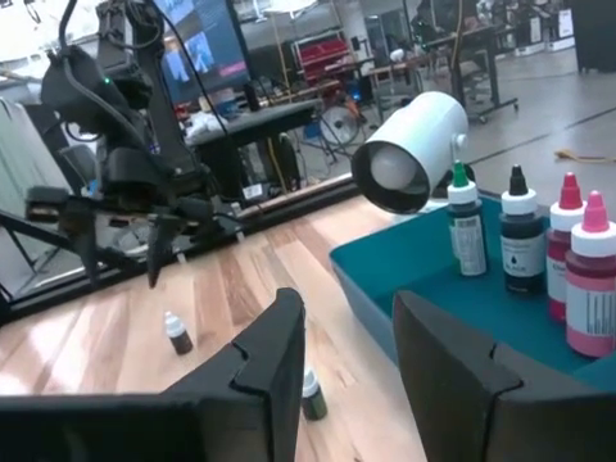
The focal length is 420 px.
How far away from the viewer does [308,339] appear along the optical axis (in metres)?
0.41

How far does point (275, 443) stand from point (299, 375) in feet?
0.08

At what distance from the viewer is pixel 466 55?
4836 millimetres

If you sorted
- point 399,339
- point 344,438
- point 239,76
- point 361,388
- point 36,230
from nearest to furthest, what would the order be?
point 399,339 → point 344,438 → point 361,388 → point 36,230 → point 239,76

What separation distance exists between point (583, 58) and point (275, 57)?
3.54 m

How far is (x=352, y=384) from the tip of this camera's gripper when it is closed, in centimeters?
25.8

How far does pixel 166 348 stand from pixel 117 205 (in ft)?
0.55

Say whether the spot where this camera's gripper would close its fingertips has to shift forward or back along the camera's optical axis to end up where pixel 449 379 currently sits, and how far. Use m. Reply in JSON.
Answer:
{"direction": "back", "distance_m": 0.036}

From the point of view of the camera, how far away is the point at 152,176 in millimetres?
443

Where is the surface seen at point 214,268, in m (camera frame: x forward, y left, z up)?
(0.655, 0.145, -0.059)

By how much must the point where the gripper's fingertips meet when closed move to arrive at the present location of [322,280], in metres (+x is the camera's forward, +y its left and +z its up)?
(0.414, -0.008, -0.043)

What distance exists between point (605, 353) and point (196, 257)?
59.2 cm

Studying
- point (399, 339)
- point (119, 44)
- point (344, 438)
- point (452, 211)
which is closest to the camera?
point (399, 339)

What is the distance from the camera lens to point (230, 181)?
125.3 cm

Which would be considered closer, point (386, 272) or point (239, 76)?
point (386, 272)

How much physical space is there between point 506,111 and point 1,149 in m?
5.08

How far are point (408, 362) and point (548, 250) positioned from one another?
287mm

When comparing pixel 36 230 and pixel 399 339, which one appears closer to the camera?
pixel 399 339

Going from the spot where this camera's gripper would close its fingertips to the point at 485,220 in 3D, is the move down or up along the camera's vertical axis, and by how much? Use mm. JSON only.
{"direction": "up", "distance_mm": 31}

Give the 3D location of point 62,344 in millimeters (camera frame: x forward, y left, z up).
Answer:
(553, 327, -151)

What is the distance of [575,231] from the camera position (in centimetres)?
27.9

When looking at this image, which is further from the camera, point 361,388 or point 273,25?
point 273,25

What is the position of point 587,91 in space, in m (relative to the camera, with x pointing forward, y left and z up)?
(4.499, -3.029, 1.511)

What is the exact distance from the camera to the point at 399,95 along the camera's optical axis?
4.58 m

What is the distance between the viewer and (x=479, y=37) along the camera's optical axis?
4.81 metres

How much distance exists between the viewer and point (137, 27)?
592 mm

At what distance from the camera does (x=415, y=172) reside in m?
0.54
